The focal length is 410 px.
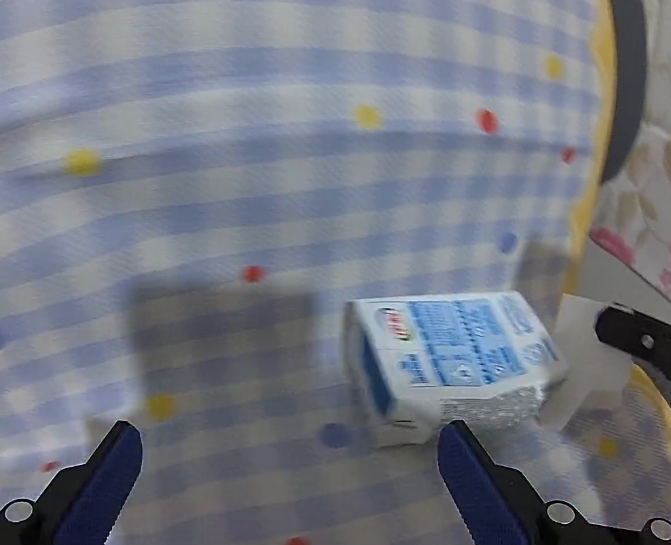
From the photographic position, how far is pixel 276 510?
0.15m

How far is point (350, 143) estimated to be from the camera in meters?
0.17

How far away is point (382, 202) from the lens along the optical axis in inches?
7.55

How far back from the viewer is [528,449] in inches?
7.35

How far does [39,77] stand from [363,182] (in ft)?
0.46

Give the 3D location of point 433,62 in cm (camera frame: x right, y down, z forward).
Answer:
(4.7, -9.6, 16.6)

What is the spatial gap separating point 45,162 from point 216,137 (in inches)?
2.50

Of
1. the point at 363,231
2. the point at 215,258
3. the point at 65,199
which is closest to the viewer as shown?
the point at 65,199

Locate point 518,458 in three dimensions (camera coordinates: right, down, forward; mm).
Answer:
(98, 93, 182)

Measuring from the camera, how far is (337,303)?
0.22m

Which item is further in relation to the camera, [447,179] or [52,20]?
[447,179]

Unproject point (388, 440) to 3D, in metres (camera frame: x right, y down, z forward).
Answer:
(0.026, 0.077, 0.177)

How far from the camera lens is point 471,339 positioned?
20.2 cm

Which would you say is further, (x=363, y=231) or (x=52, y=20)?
(x=363, y=231)

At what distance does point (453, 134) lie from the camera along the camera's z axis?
18.7cm

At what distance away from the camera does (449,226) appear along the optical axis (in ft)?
0.72

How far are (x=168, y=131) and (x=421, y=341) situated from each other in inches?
5.69

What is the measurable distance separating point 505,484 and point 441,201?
15.4 centimetres

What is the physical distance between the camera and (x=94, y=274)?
14.5cm

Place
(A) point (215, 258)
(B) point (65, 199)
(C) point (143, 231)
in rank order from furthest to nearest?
(A) point (215, 258) > (C) point (143, 231) > (B) point (65, 199)

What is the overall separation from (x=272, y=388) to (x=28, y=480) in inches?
5.66

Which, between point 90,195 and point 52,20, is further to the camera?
point 90,195

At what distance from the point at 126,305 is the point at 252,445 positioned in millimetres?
86
